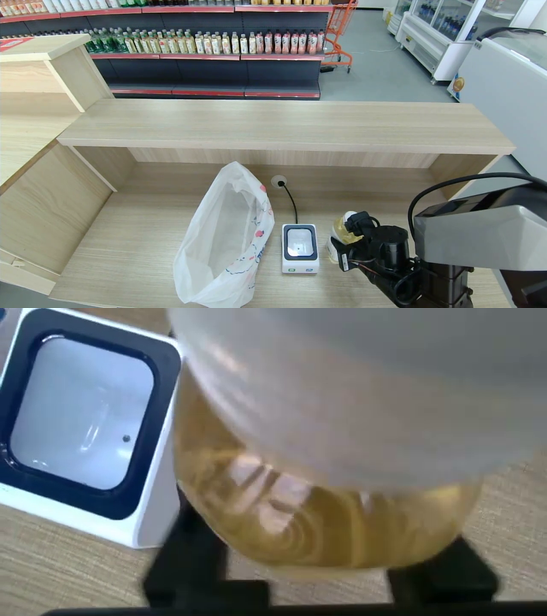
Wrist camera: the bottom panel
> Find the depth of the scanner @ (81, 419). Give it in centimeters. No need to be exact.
It's about 13 cm away.
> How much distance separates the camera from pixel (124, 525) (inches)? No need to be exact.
Somewhere near 5 in.
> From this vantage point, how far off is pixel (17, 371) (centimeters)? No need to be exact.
Around 13 cm.
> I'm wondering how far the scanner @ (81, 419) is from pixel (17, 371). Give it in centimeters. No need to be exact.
Close to 4 cm.
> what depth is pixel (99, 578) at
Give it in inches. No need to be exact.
It's 7 in away.
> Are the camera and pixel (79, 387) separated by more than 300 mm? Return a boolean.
false
